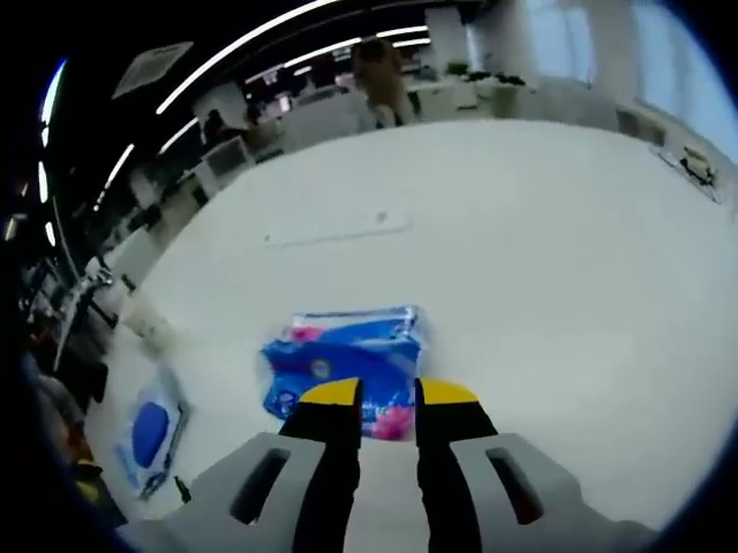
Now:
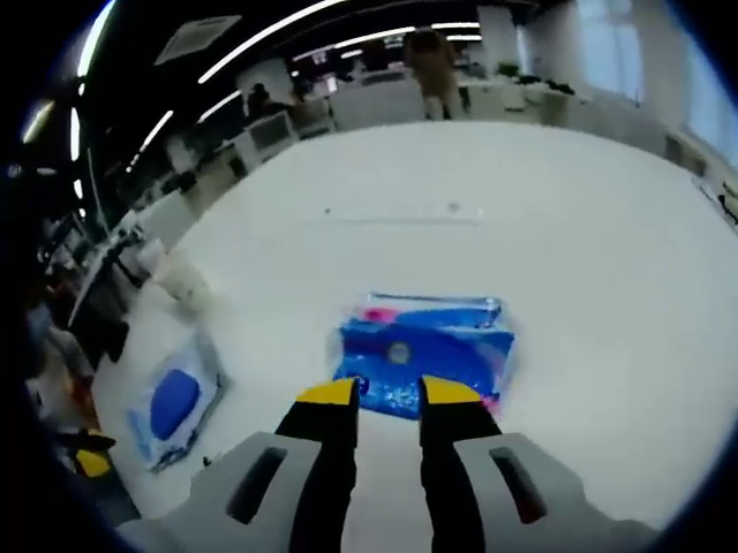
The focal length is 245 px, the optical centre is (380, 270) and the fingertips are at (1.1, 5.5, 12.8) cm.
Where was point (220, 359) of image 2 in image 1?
[183, 389]
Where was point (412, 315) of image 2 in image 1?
[334, 332]
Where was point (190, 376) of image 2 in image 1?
[161, 406]
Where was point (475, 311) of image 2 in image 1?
[392, 322]
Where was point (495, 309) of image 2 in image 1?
[412, 317]
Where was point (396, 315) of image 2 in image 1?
[320, 333]
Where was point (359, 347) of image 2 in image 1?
[284, 366]
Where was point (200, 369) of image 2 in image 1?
[167, 399]
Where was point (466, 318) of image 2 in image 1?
[383, 330]
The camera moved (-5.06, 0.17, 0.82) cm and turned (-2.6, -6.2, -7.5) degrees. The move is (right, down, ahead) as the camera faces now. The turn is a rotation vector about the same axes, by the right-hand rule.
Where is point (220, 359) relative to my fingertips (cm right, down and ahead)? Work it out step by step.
In image 1: (183, 389)
Lens distortion: too large to triangulate
Estimated depth: about 21.9 cm
Right of the camera: about -18.0 cm
Down from the camera: about 10.1 cm
Offset = (right, down, depth) - fingertips = (-18.0, 10.1, 21.9) - (1.1, 5.5, 12.8) = (-19.1, 4.6, 9.1) cm
Between the fingers? no
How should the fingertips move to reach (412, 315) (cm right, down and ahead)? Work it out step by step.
In image 1: (334, 332)
Lens distortion: small
With the camera's turn undone = (334, 332) rotated by (2.6, 6.2, 7.5) degrees = (355, 315)
Parallax in x = 355 - 412 = -57 px
Pixels from centre = 355 - 380 = -25 px
Depth = (focal length * move right - pixels from centre * move ahead) / parallax = (245 * (-5.06) - (-25) * 0.82) / (-57) = (-1239.7 - (-20.5)) / (-57) = -1219.2 / (-57) = 21.4 cm
Right of the camera = (x - centre x) * depth / focal length = (412 - 380) * 21.4 / 245 = 2.8 cm
Down from the camera = (y - centre y) * depth / focal length = (315 - 270) * 21.4 / 245 = 3.9 cm
Offset = (right, down, depth) - fingertips = (2.8, 3.9, 21.4) - (1.1, 5.5, 12.8) = (1.7, -1.6, 8.6) cm
Between the fingers? no
